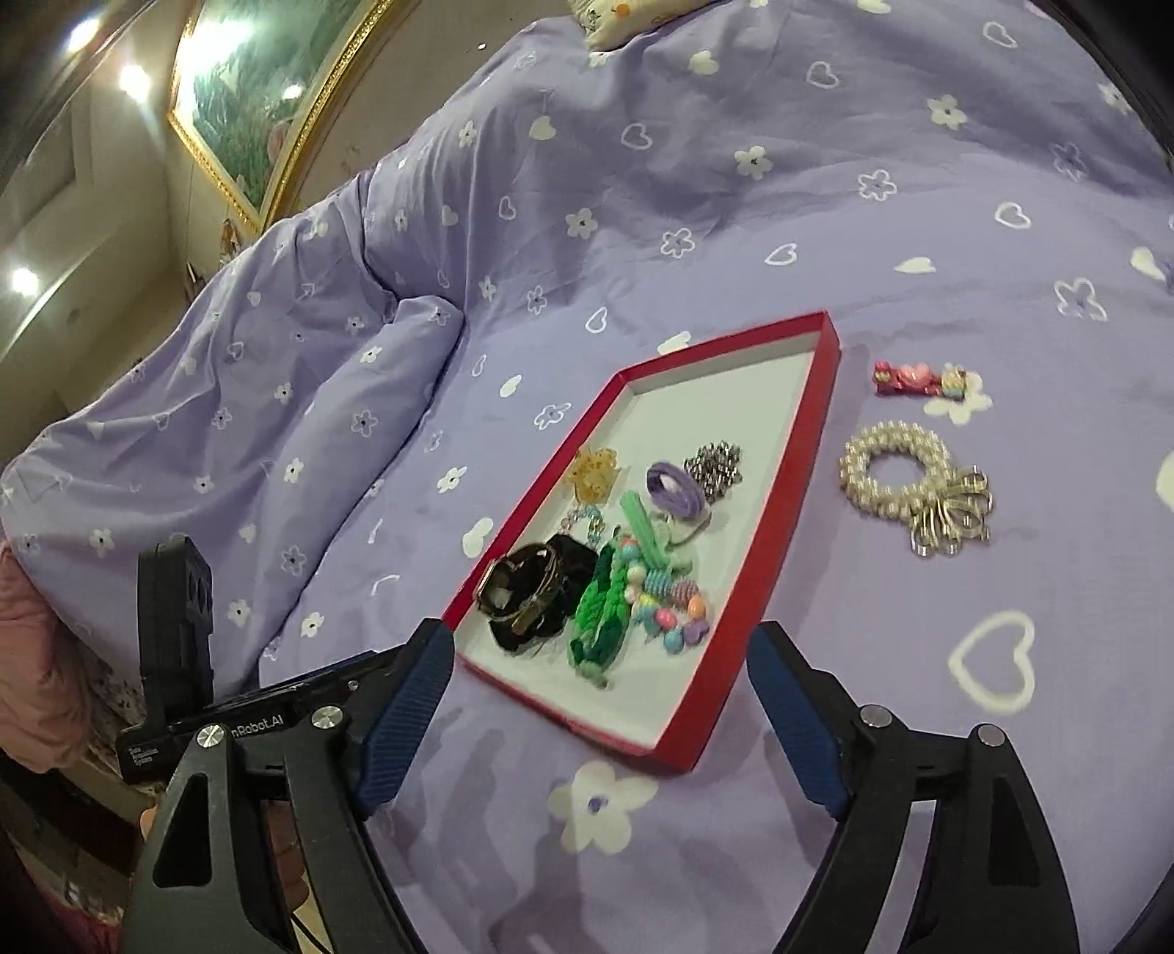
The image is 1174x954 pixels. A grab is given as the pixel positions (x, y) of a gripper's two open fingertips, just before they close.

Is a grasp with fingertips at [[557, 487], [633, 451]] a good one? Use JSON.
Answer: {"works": false, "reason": "slips"}

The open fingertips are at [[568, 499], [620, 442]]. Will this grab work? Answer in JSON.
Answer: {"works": true}

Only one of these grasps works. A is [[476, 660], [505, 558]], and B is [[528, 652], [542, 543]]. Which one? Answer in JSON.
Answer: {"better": "B", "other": "slips"}

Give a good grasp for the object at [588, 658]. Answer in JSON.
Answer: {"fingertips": [[555, 636], [564, 531]]}

